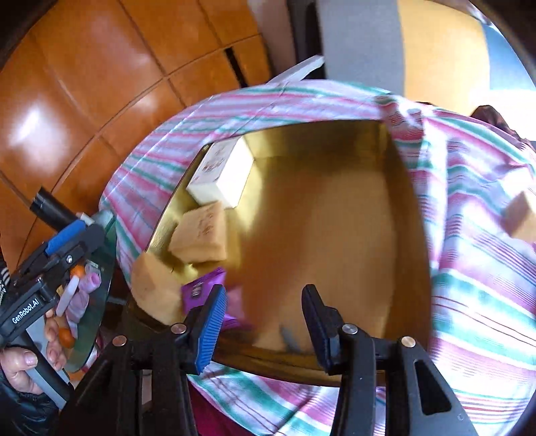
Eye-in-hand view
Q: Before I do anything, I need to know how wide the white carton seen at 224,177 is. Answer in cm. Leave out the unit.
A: 7.2
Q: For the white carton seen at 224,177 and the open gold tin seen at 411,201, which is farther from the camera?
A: white carton
